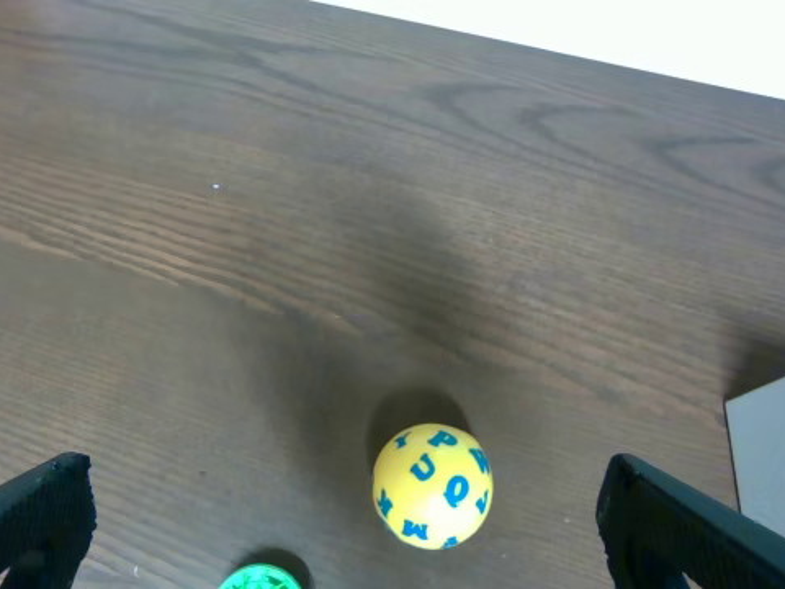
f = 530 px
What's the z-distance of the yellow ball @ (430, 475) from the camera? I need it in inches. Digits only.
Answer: 10.5
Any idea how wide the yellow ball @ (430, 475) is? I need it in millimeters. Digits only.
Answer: 61
